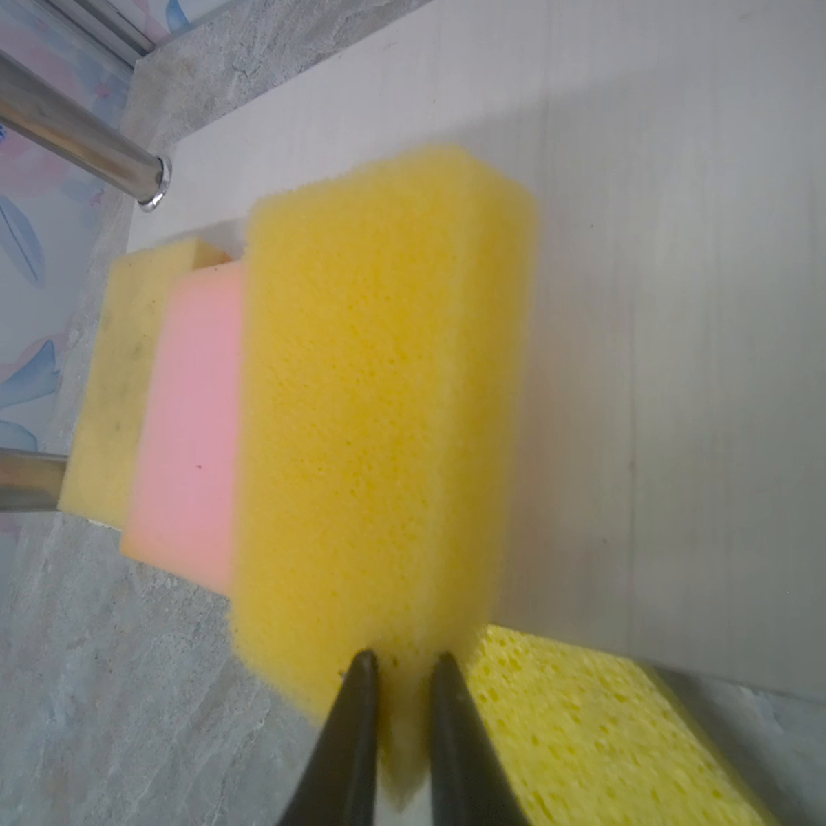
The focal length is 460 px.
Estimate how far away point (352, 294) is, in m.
0.100
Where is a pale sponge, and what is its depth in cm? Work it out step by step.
Location: (101, 462)
Edges: (72, 513), (177, 241)
Size in the image = sqrt((177 - 72)^2 + (513 - 241)^2) = 292 px
Actual size ≈ 12.1 cm
Distance = focal length * actual size / size in the image = 460 * 12.1 / 292 = 19.1 cm
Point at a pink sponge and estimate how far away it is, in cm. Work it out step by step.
Location: (179, 517)
Edges: (175, 573), (190, 274)
Size in the image = sqrt((190 - 175)^2 + (573 - 274)^2) = 299 px
Actual size ≈ 10.0 cm
Distance = focal length * actual size / size in the image = 460 * 10.0 / 299 = 15.4 cm
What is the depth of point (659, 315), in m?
0.113
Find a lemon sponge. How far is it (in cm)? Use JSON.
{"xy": [606, 755], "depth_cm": 14.5}
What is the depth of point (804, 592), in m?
0.091
